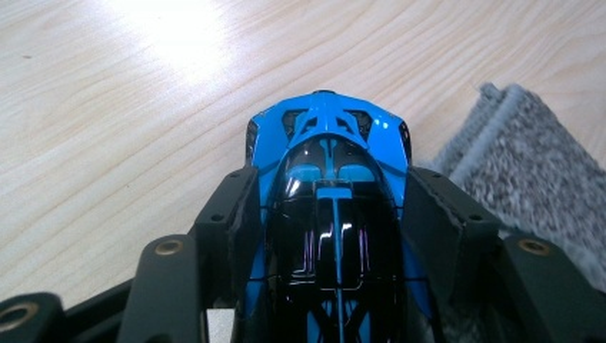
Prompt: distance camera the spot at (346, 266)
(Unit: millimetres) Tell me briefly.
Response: 80 mm.

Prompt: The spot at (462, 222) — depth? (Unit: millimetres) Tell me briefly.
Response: 66 mm.

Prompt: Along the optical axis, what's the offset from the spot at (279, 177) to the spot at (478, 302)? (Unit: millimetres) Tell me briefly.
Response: -31 mm.

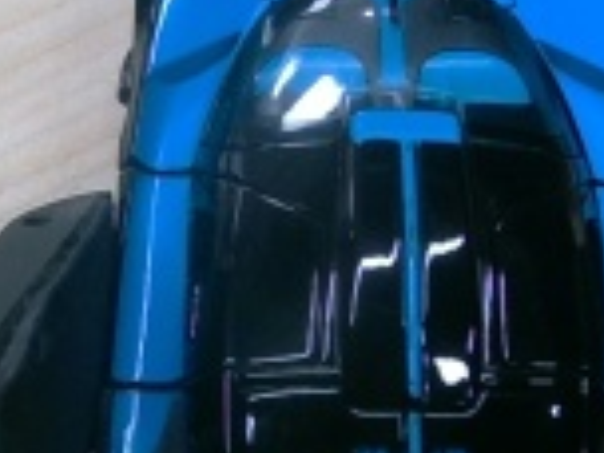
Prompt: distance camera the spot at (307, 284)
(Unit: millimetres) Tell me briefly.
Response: 77 mm.

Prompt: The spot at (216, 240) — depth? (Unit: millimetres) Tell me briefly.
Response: 82 mm.

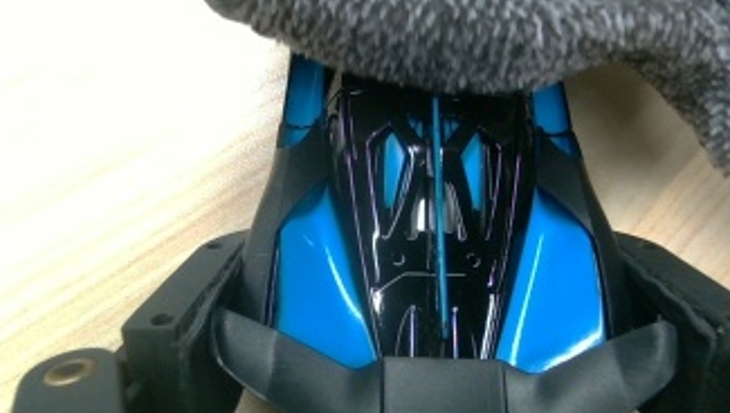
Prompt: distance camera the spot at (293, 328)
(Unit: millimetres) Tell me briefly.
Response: 68 mm.

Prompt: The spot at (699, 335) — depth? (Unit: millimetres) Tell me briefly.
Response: 61 mm.

